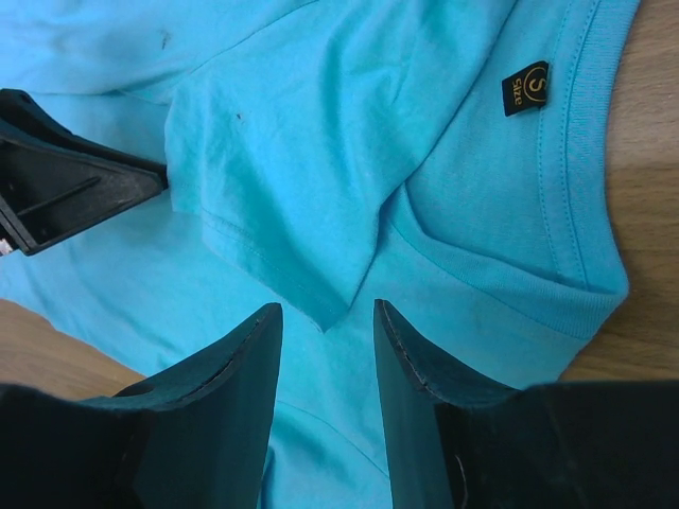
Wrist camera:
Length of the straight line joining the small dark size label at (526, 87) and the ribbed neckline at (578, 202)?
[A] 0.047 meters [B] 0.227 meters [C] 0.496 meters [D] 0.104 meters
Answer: A
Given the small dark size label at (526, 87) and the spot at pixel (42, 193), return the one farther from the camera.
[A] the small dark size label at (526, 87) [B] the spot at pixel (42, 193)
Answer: B
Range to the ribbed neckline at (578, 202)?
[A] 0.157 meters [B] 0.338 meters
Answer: A
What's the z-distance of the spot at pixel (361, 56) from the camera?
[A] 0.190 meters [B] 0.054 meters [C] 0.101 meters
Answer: A
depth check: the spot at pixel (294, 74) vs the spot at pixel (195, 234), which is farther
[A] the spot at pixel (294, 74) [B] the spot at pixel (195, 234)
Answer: B
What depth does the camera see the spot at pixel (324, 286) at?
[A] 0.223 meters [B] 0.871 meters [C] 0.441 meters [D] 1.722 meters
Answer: A
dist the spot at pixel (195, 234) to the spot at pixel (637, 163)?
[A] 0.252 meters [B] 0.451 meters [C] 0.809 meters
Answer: A
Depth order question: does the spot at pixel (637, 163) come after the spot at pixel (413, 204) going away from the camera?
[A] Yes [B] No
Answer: B
